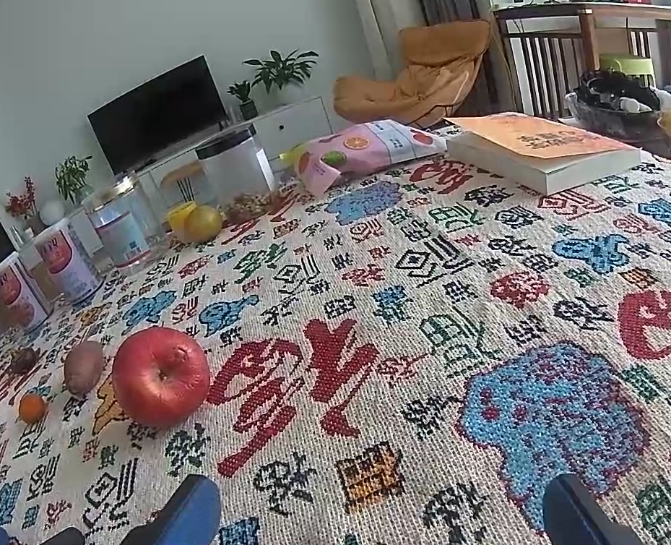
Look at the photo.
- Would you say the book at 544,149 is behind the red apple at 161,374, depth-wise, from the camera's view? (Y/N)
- Y
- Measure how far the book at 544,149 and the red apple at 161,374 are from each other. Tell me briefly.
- roughly 16.2 inches
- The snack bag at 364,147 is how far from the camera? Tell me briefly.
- It's roughly 22.6 inches from the lens.
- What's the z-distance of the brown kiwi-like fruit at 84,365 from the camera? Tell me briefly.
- 14.3 inches or so.
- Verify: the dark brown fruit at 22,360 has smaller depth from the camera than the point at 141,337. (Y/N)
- N
